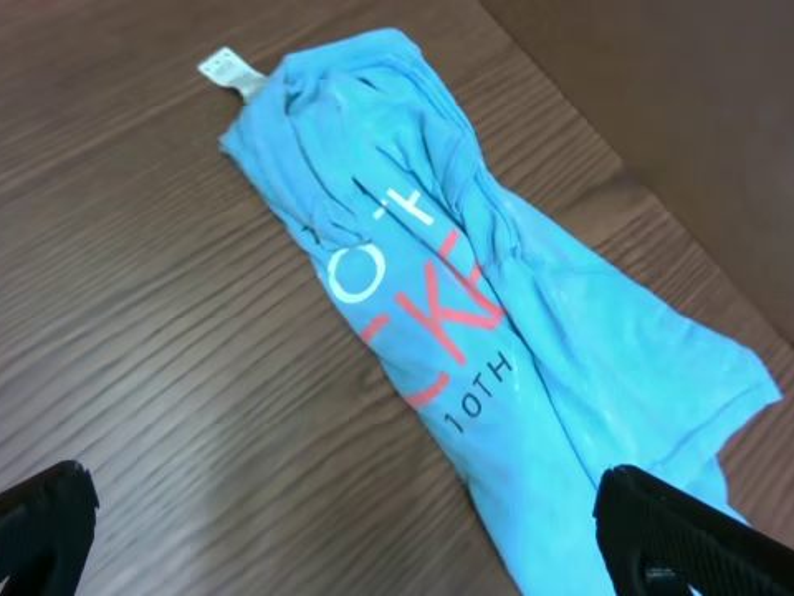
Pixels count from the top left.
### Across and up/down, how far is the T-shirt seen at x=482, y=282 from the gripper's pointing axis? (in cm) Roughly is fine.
8 centimetres to the right, 6 centimetres down

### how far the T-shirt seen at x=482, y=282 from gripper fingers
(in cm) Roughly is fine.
25 centimetres

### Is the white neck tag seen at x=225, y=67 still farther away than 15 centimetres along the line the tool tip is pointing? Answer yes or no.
yes

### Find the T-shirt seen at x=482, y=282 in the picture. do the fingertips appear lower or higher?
lower

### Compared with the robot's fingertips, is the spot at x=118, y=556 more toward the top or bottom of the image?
bottom

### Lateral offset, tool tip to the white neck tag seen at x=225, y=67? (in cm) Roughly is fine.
8 centimetres to the left

